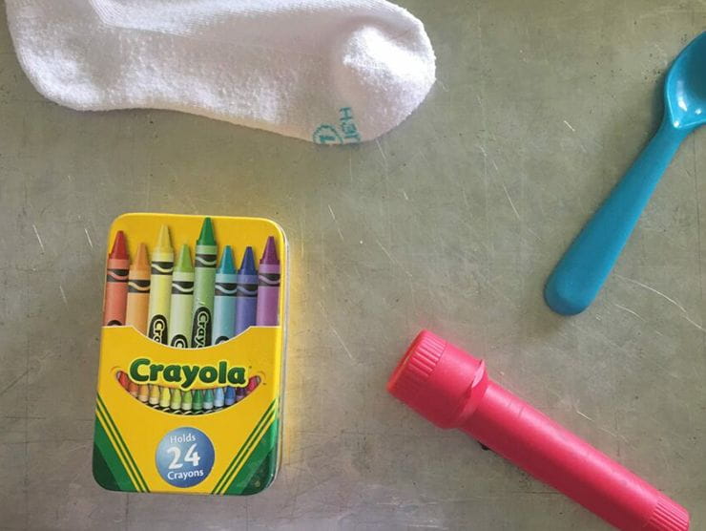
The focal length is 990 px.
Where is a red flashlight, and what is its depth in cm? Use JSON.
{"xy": [525, 436], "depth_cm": 44.2}
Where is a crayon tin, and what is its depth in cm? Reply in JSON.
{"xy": [196, 359], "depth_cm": 42.0}
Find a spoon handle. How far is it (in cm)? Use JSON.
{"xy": [611, 227], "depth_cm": 46.7}
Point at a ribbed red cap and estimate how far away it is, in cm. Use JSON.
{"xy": [434, 378], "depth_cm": 43.5}
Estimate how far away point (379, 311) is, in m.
0.470
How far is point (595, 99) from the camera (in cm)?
48.1
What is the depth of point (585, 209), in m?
0.475
